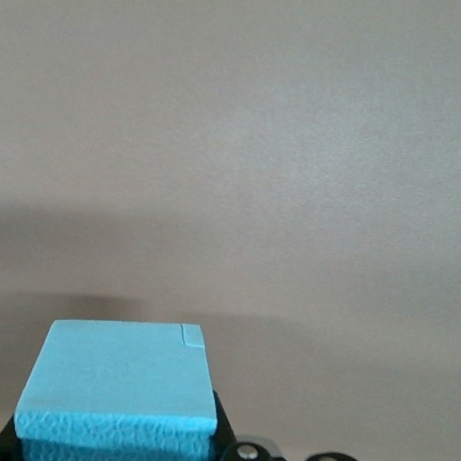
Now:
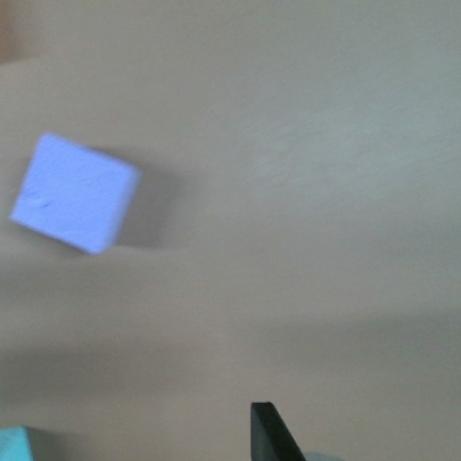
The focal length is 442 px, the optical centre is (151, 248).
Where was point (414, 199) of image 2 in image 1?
[253, 184]
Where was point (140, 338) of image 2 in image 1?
out of view
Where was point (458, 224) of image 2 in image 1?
[301, 229]
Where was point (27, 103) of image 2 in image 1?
out of view
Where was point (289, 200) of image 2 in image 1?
[90, 149]
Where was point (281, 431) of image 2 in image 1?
on the gripper
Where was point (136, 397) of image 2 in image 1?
out of view
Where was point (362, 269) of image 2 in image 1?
[168, 261]
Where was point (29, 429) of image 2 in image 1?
out of view
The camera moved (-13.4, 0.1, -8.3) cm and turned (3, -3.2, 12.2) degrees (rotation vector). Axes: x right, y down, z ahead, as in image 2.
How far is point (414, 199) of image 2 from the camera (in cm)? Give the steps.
In image 1: (253, 184)
Lens distortion: small
With the camera's turn undone = (253, 184) rotated by (-3, 3.2, -12.2) degrees = (265, 184)
Shift in x = 265 - 414 = -149 px
Pixels from centre = 265 - 151 = 114 px
Depth = (focal length * move right - pixels from centre * move ahead) / shift = (442 * (-13.4) - 114 * (-8.3)) / (-149) = (-5922.8 - (-946.2)) / (-149) = -4976.6 / (-149) = 33.4 cm
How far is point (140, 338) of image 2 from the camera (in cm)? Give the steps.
In image 1: out of view, so can't triangulate
Depth ≈ 34.7 cm
